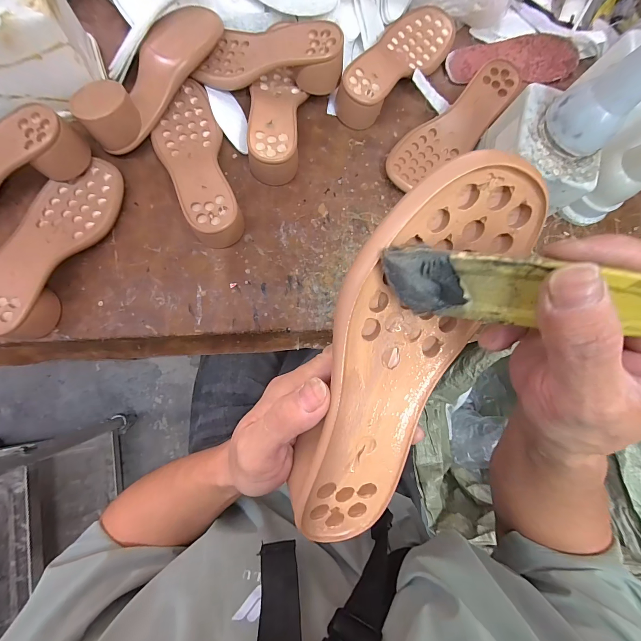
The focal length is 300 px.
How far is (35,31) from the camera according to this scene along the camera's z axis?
0.30 metres

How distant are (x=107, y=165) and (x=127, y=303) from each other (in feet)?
0.57

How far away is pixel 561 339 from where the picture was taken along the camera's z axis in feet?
0.39

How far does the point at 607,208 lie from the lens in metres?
0.42

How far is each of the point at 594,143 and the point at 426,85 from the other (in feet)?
0.77

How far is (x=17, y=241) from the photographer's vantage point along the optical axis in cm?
34.7

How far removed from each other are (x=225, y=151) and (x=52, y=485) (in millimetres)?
945

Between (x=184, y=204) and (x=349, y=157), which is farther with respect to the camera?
(x=349, y=157)

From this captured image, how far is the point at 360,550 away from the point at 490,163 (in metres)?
0.30

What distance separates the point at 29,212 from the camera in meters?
0.37

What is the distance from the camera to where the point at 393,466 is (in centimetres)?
18.7

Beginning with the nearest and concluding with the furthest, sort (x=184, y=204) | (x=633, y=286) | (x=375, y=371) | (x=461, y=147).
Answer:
(x=633, y=286)
(x=375, y=371)
(x=184, y=204)
(x=461, y=147)

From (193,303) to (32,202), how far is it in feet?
0.74

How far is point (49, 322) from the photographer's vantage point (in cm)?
35.3

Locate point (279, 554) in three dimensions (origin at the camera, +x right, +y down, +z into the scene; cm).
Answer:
(-2.9, 16.9, 22.0)

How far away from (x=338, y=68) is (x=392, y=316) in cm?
40.4

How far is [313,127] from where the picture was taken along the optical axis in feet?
1.42

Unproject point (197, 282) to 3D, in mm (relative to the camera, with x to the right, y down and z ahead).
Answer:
(-157, -48, 390)

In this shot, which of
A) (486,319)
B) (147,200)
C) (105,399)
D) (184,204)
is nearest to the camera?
(486,319)

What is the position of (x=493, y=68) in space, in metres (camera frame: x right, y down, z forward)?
(0.243, -0.353, 0.426)

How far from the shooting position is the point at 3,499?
1.799ft

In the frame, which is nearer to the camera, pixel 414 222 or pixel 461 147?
pixel 414 222

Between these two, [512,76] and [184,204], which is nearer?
[184,204]
